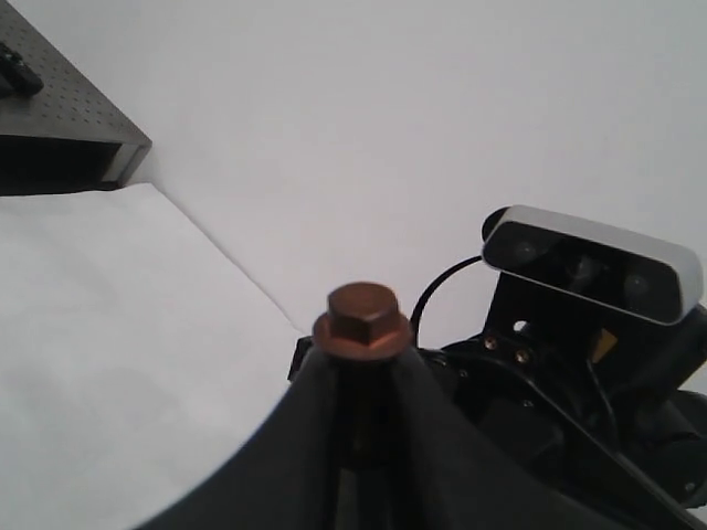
Operator: Checking: how far is the copper-coloured hex-head bolt @ (363, 320) from my camera right now?
Robot: ~101 mm
Operator: Need depth of the surface at (561, 203) from the camera.
Robot: ~676 mm
Operator: Between the surface at (631, 151) and the surface at (523, 490), which is further from where the shot was taken?
Robot: The surface at (631, 151)
Operator: The surface at (474, 63) is how far from the camera?
Robot: ~677 mm
Operator: Please report how much more distance separates the camera from the surface at (510, 54) than from the surface at (382, 443).
Robot: ~559 mm
